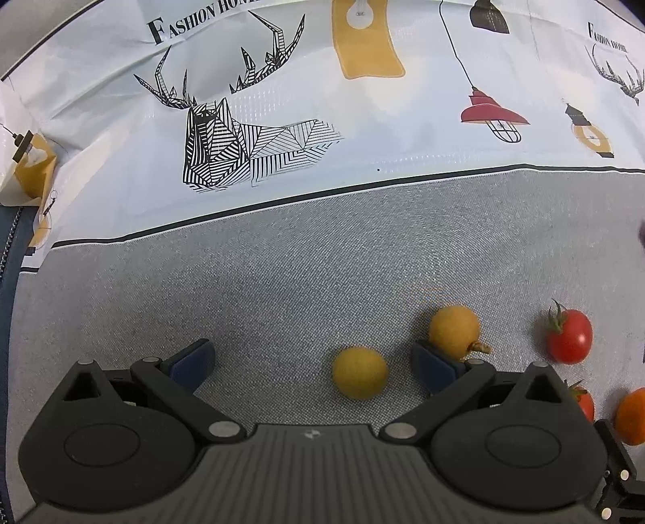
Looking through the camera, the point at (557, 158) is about 189 millimeters away.
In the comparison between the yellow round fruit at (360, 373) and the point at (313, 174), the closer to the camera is the yellow round fruit at (360, 373).
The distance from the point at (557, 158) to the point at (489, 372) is 233 millimeters.
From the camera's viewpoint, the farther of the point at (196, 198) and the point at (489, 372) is the point at (196, 198).
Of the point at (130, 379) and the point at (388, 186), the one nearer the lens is the point at (130, 379).
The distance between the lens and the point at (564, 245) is 157 millimeters.
